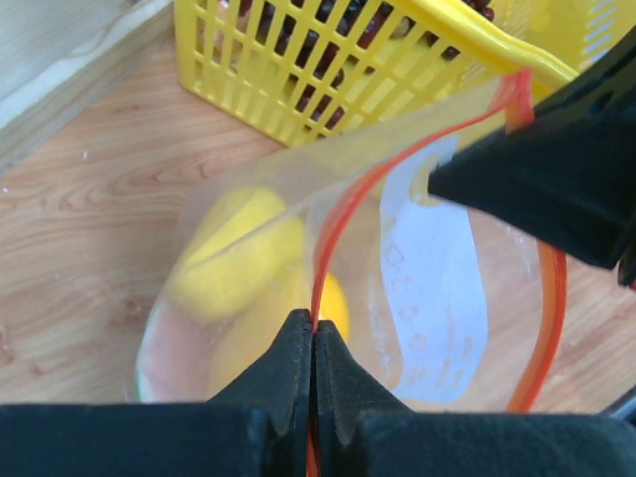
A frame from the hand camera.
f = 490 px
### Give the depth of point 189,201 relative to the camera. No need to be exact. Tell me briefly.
Around 417 mm.

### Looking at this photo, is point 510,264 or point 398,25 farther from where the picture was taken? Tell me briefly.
Point 510,264 is farther.

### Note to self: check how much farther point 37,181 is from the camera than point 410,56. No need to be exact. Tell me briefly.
Point 37,181 is 78 mm farther back.

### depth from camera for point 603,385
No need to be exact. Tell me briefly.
518 mm or so.

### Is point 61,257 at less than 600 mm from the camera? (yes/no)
Yes.

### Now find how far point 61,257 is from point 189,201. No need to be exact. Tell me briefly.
I'd say 109 mm.

